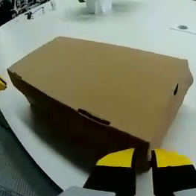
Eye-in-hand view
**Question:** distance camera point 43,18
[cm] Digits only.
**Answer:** 93.7

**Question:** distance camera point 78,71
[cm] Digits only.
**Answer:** 21.9

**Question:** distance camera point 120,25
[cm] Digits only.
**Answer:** 56.7

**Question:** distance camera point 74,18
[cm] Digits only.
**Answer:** 76.2

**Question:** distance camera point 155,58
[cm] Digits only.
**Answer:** 20.6

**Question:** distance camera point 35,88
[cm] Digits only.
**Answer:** 21.0

